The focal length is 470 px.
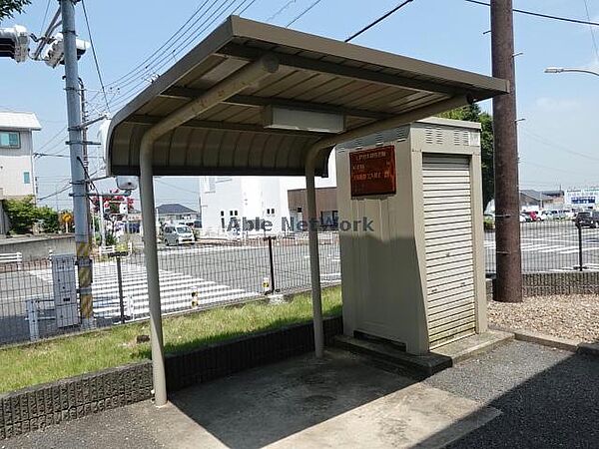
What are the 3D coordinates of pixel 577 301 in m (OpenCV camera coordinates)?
(4.01, 1.12, 6.74)

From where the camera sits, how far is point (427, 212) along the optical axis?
4844 millimetres

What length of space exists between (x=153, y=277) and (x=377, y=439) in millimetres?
2212

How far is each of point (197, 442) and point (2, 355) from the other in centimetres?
322

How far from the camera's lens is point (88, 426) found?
147 inches

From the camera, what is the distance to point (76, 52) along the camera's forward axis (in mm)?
7305

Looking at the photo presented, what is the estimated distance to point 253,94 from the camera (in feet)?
11.9

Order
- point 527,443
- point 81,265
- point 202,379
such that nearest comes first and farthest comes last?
1. point 527,443
2. point 202,379
3. point 81,265

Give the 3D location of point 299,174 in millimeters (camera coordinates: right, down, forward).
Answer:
(6, -573, 5312)

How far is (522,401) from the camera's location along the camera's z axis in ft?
12.4

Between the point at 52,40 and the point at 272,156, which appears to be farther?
the point at 52,40

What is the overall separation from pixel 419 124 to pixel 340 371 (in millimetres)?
2614

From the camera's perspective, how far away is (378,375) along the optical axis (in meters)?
4.57

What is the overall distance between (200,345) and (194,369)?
0.93 ft

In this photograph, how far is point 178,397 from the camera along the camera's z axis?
4.25 metres

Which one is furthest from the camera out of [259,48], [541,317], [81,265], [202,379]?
[81,265]

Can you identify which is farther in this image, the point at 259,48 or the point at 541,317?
the point at 541,317

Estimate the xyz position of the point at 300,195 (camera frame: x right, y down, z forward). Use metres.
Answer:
(0.13, -2.55, 40.41)

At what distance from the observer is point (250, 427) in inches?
142

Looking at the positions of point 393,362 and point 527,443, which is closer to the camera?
point 527,443

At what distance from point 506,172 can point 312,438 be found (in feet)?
16.4

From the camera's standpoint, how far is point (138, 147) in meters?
4.25

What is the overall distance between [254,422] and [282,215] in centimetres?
3788
